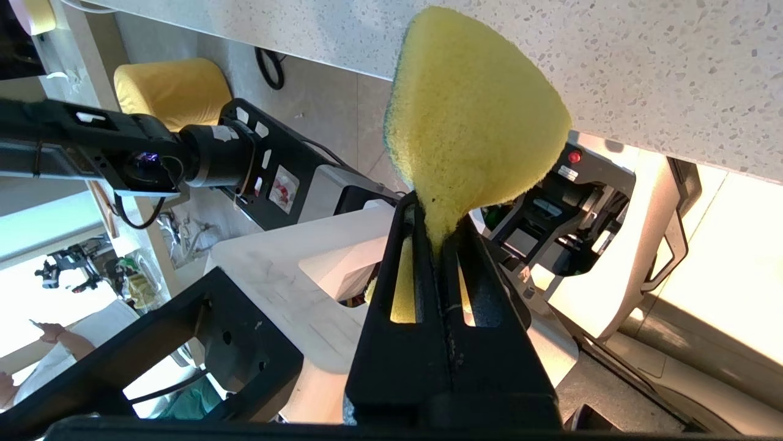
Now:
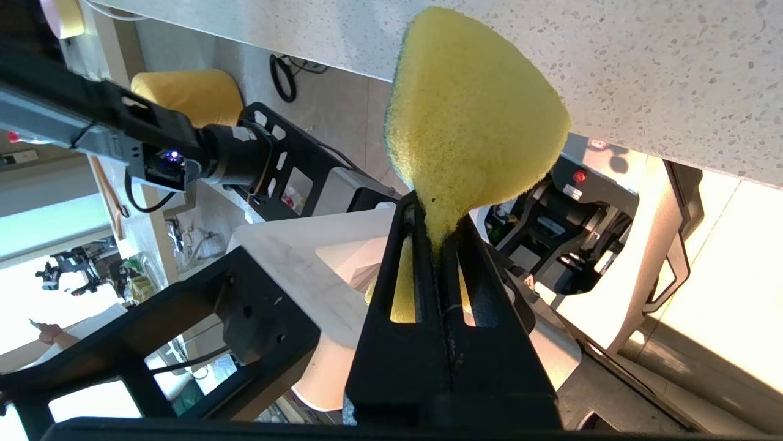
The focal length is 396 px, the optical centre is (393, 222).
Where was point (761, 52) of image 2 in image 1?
[765, 39]
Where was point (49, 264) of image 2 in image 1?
[47, 263]
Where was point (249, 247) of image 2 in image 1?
[226, 267]
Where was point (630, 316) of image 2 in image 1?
[629, 295]
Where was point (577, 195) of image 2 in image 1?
[573, 176]
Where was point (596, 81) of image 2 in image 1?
[587, 72]
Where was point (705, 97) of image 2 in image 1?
[704, 88]
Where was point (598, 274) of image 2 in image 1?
[596, 254]
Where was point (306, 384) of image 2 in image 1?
[293, 408]
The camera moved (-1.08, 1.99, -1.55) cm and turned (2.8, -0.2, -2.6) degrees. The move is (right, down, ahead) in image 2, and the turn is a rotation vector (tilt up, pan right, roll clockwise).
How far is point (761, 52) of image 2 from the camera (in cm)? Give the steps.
Same point in image 1: (765, 39)
Lens distortion: small
With the camera's turn undone = (765, 39) rotated by (-2.8, 0.2, 2.6) degrees = (767, 78)
Disparity in y = 78 - 52 = 26 px
Pixels from centre = 78 - 222 = -144 px
Depth = (focal length * move down - pixels from centre * move ahead) / disparity = (396 * 1.99 - (-144) * (-1.55)) / 26 = (788.04 - 223.2) / 26 = 564.84 / 26 = 21.7 cm
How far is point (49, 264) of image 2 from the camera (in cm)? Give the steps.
Same point in image 1: (47, 263)
Lens distortion: small
With the camera's turn undone = (47, 263) rotated by (-2.8, 0.2, 2.6) degrees = (46, 267)
Disparity in x = 46 - 49 = -3 px, too small to triangulate
Depth by eye: about 347.2 cm
